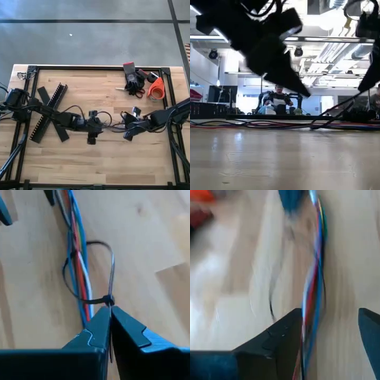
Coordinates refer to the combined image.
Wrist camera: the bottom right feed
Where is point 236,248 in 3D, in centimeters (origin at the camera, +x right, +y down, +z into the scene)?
(-7.5, -5.7, 28.3)

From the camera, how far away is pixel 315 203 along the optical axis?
10.73 inches

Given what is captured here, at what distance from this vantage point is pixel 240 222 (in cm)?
31.6

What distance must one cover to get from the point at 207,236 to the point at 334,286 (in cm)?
25.4

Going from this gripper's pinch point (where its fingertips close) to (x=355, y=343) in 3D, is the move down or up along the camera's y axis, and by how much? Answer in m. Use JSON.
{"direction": "down", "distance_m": 0.035}

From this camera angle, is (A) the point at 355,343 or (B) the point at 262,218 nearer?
(A) the point at 355,343

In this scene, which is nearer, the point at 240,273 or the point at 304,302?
the point at 304,302

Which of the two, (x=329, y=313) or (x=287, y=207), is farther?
(x=329, y=313)

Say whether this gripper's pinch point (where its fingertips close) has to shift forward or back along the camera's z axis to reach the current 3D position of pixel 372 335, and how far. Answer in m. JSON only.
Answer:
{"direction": "back", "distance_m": 0.028}

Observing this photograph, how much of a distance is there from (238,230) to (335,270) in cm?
19.0

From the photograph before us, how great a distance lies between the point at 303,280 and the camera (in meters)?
0.209

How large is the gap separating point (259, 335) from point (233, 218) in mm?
305

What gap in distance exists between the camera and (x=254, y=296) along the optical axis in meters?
0.223

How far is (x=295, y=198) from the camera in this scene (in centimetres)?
14.8

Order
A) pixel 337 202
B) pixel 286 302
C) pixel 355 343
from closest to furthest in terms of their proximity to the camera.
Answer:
pixel 355 343 < pixel 286 302 < pixel 337 202

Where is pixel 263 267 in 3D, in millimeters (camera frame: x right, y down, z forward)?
(-28, -24, 243)

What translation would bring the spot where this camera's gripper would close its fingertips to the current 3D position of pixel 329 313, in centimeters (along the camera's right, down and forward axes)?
(1.9, 1.0, 7.1)

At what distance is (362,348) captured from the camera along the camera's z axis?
148 millimetres

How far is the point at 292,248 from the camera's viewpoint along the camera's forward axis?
0.795 feet

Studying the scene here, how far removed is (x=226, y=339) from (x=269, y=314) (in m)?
0.056

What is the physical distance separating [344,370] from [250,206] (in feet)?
1.028

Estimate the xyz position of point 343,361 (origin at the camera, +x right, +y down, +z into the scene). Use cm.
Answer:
(5.3, 7.0, 14.9)

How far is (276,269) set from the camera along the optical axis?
0.234 metres

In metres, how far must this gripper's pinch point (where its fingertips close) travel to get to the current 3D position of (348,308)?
0.076

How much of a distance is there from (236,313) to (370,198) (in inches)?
9.77

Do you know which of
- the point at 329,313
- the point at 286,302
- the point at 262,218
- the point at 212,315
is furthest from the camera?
the point at 262,218

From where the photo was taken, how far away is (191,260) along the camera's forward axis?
30.6cm
